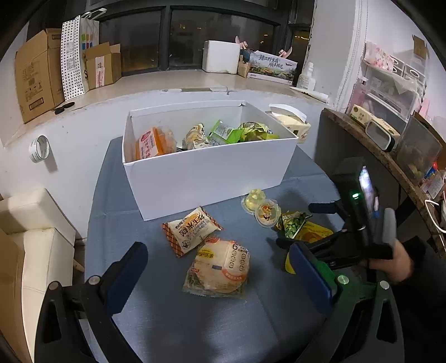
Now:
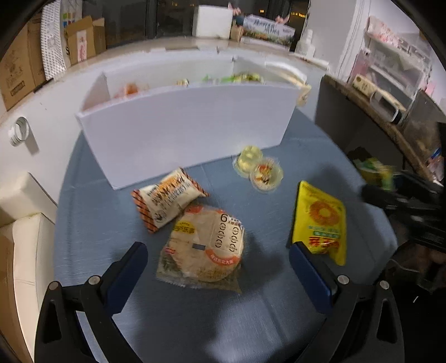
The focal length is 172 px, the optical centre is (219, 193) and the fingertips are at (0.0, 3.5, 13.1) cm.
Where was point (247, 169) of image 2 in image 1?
[252, 208]
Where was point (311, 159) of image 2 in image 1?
[307, 195]
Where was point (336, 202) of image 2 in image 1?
[326, 231]
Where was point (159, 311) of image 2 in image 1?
[184, 315]
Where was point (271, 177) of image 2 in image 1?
[271, 215]
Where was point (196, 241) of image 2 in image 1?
[214, 263]
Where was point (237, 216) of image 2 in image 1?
[245, 245]
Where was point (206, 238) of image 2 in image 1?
[222, 261]
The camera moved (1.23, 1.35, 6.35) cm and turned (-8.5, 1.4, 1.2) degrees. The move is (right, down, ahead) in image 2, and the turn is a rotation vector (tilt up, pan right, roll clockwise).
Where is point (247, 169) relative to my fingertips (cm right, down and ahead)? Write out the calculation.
Same point in image 1: (252, 208)
Lens distortion: small
With the camera's turn undone = (252, 208) rotated by (8.5, -1.4, -1.2) degrees = (248, 182)
Shift in y = 182 - 169 = 13 px
Pixels from centre = 182 - 193 = -11 px
Depth = (focal length · move down - pixels from centre · move ahead) / shift = (172 · 1.35 - (-11) · 6.35) / 13 = (232.2 - (-69.85)) / 13 = 302.05 / 13 = 23.2 cm
Right of the camera = (x - centre x) · depth / focal length = (247 - 219) · 23.2 / 172 = 3.8 cm
Down from the camera = (y - centre y) · depth / focal length = (169 - 193) · 23.2 / 172 = -3.2 cm
From the fingertips = (right, down, depth) - fingertips = (3.8, -3.2, 23.2) - (0.0, 3.5, 13.1) = (3.8, -6.7, 10.1) cm
Between the fingers? no
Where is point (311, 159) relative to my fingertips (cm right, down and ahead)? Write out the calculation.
Same point in image 1: (307, 195)
Lens distortion: too large to triangulate
Estimated depth ≈ 28.6 cm
Right of the camera ≈ 17.2 cm
Down from the camera ≈ -6.5 cm
From the fingertips = (right, down, depth) - fingertips = (17.2, -6.5, 28.6) - (0.0, 3.5, 13.1) = (17.2, -10.0, 15.5) cm
Between the fingers? no
